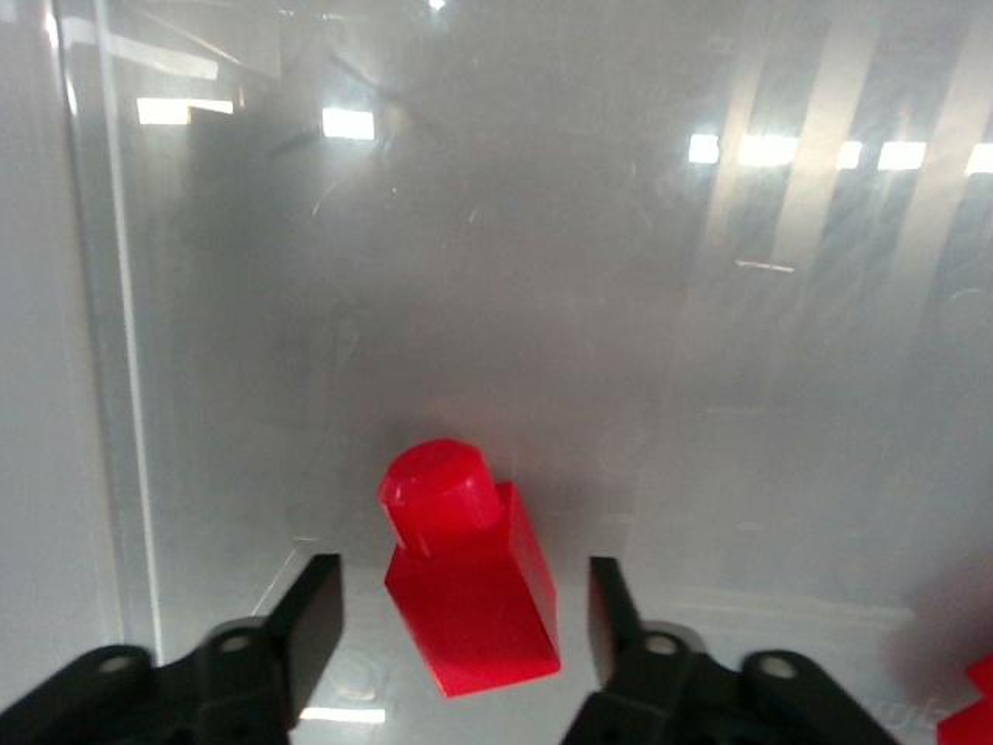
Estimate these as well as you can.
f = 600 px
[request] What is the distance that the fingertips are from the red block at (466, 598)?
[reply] Around 3.2cm.
